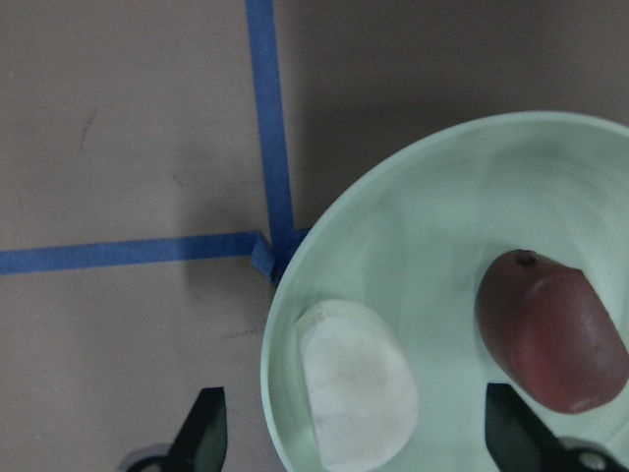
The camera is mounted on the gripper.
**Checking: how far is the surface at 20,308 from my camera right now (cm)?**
The distance between the lens and the surface at 20,308 is 18.9 centimeters.

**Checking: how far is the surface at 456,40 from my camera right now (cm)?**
The distance between the lens and the surface at 456,40 is 17.4 centimeters.

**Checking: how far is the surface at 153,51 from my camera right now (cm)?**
The distance between the lens and the surface at 153,51 is 16.8 centimeters.

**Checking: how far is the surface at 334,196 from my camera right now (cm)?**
The distance between the lens and the surface at 334,196 is 18.7 centimeters.

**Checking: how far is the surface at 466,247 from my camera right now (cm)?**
The distance between the lens and the surface at 466,247 is 19.2 centimeters.

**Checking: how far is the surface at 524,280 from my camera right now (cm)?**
The distance between the lens and the surface at 524,280 is 16.7 centimeters.

